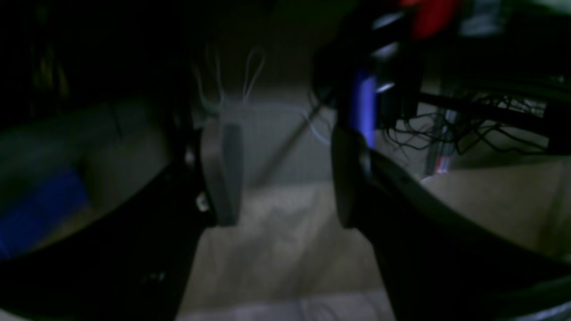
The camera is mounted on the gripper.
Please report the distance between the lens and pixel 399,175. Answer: Around 3.0in.
